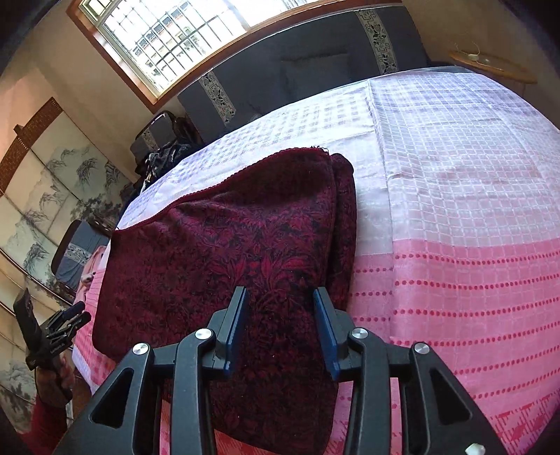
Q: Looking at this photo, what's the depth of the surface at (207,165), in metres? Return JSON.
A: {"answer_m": 0.491}
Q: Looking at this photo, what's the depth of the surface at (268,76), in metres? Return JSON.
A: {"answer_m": 0.991}
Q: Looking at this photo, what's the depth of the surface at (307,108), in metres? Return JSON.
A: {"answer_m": 0.418}
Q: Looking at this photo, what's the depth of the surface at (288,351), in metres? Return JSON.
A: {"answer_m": 0.118}
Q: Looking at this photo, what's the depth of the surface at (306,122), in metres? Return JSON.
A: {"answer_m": 0.378}
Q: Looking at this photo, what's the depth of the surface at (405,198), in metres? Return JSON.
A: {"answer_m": 0.173}
